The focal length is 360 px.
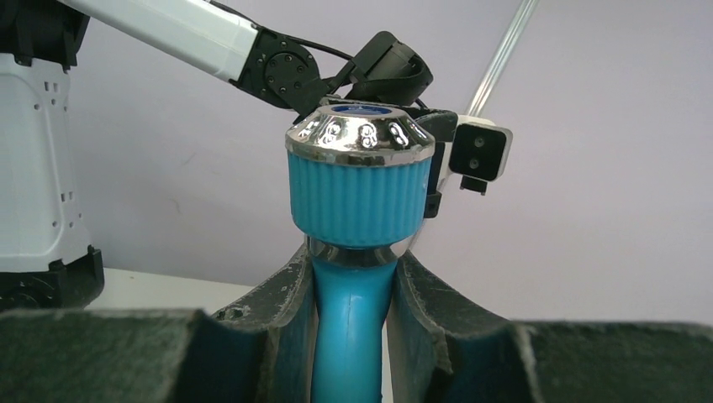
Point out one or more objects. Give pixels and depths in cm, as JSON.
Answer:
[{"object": "blue faucet", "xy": [360, 197], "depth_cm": 8.4}]

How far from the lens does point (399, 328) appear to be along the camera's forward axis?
0.321 feet

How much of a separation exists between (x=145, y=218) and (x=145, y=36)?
0.482m

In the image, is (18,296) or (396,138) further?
(18,296)

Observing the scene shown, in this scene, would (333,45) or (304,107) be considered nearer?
(304,107)

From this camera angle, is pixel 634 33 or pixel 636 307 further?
pixel 634 33

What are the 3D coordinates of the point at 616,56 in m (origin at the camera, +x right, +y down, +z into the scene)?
(0.524, -0.296, 0.731)

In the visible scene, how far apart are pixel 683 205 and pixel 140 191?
94.2 cm

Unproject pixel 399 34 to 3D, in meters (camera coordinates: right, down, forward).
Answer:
(0.088, -0.366, 0.791)

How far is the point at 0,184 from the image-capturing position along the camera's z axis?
0.315 meters

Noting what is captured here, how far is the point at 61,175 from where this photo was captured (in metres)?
0.341

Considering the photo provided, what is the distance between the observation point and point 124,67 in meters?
0.587

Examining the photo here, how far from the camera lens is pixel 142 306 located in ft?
1.873

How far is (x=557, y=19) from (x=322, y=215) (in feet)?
3.310

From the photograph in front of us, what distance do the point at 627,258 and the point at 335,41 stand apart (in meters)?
0.678

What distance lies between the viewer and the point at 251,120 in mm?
718

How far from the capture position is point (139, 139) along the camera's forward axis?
0.637 m

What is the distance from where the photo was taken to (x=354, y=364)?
88 millimetres
